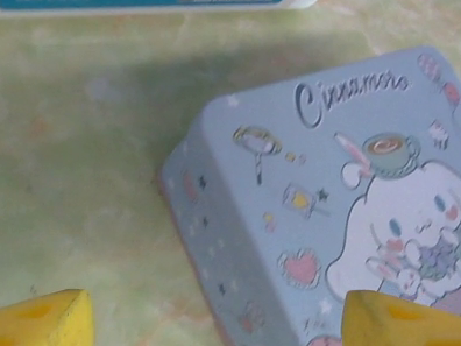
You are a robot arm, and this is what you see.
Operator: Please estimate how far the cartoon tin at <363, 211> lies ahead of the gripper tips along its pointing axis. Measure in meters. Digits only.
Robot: 0.096
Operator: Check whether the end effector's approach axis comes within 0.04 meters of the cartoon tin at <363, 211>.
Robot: No.
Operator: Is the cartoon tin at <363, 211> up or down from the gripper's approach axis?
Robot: down
